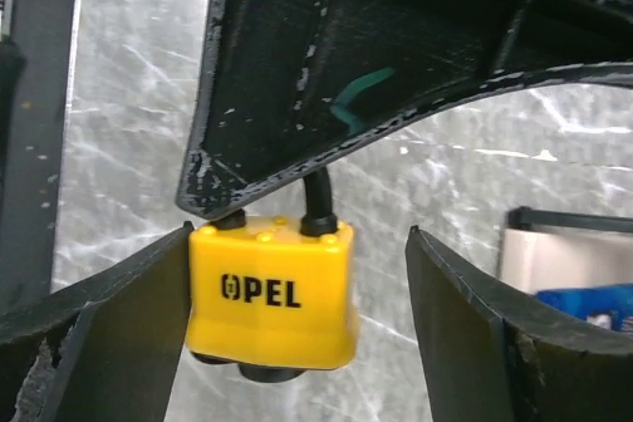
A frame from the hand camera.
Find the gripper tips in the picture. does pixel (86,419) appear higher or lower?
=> lower
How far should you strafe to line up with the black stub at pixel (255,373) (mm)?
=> 11 left
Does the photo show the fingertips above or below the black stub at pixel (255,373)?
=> above
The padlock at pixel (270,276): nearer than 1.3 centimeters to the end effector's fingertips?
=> no
